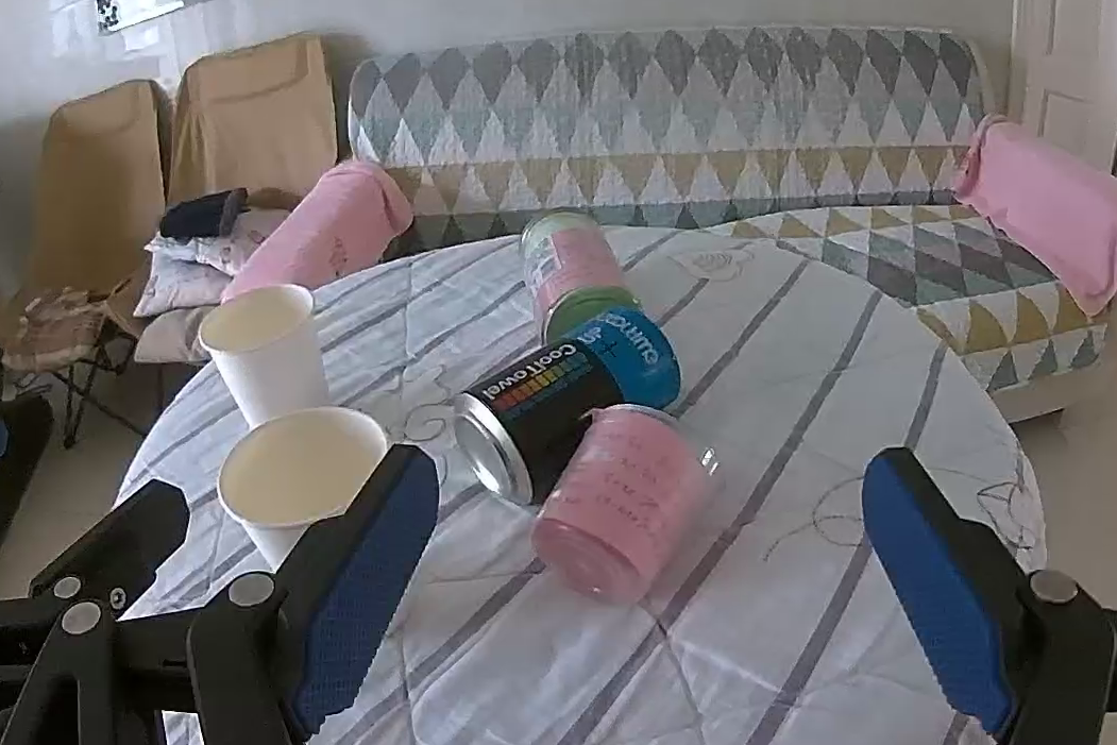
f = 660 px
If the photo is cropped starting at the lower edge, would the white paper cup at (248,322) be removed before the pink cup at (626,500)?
no
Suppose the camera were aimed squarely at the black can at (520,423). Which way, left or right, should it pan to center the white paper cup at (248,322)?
left
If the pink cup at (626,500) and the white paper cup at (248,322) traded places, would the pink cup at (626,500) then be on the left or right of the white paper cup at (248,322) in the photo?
left
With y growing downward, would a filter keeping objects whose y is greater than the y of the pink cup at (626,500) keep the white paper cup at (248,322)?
no
